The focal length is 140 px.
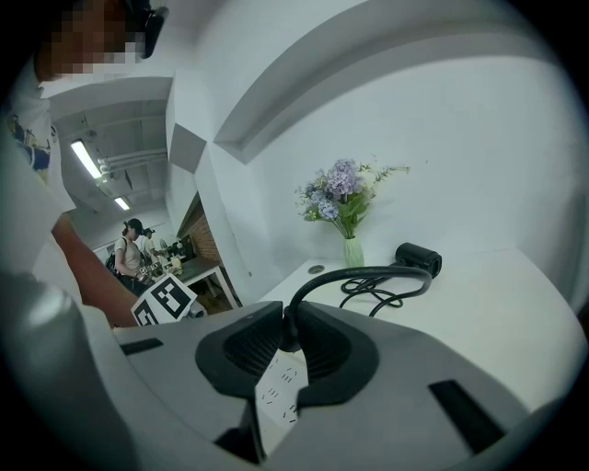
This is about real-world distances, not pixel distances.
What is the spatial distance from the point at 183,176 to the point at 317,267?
1736 millimetres

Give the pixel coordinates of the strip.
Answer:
(282, 391)

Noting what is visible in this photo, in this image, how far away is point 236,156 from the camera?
701 mm

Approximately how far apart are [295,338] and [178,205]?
2.82m

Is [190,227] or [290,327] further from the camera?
[190,227]

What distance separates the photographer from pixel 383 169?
0.30 m

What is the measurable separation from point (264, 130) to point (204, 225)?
158.0 centimetres

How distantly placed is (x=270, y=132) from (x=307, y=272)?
65.3 centimetres

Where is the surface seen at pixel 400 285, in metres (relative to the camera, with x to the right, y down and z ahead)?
(0.272, 0.135, 0.293)

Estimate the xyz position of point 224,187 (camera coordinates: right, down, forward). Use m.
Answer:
(-0.360, -0.234, 0.647)

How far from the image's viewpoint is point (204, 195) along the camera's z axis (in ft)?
2.68

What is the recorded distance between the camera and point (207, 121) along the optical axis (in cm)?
57.0

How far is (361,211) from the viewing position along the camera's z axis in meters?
0.35

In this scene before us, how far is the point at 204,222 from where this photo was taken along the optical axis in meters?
1.64

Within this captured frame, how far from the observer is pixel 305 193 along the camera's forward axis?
1.199 ft

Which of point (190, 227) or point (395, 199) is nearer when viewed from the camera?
point (395, 199)

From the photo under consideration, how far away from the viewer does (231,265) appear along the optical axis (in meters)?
0.86

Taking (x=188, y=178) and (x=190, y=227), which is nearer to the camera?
(x=188, y=178)
